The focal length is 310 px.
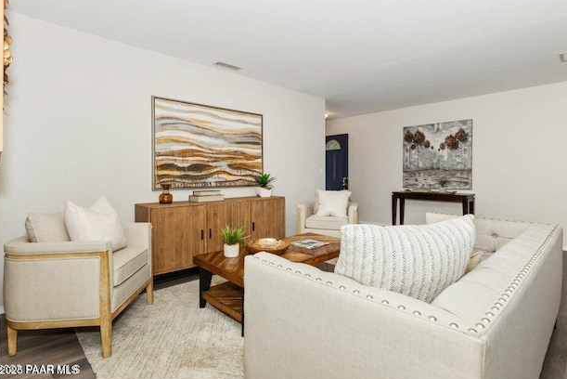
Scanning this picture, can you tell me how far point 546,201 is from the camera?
4.57 m

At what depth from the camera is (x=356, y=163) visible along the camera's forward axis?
6.83 metres

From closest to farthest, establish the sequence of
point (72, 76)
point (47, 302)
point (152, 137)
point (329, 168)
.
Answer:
1. point (47, 302)
2. point (72, 76)
3. point (152, 137)
4. point (329, 168)

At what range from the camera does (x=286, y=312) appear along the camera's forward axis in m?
1.14

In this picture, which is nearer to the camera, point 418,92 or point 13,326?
point 13,326

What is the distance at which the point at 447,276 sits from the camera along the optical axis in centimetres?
112

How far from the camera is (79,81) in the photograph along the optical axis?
2.89m

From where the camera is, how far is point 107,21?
2731mm

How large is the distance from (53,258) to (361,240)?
177 cm

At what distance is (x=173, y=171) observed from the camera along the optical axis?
11.7ft

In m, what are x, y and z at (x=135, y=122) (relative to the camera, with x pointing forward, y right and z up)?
(3.25, -1.54, 0.70)

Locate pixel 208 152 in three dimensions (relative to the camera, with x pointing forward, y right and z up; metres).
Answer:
(3.85, -0.92, 0.45)

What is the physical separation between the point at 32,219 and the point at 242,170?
8.14ft

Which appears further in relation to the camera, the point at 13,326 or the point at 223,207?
the point at 223,207

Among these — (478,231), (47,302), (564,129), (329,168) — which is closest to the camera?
(47,302)

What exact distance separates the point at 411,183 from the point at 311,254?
419 centimetres

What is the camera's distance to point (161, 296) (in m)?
2.77

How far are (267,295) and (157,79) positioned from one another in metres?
3.01

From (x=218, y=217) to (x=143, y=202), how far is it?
804 millimetres

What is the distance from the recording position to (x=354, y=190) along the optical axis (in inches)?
271

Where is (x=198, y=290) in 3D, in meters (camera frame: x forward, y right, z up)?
(2.97, -0.81, -0.95)

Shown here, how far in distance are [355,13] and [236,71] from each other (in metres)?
1.84

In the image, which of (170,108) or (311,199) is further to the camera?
(311,199)
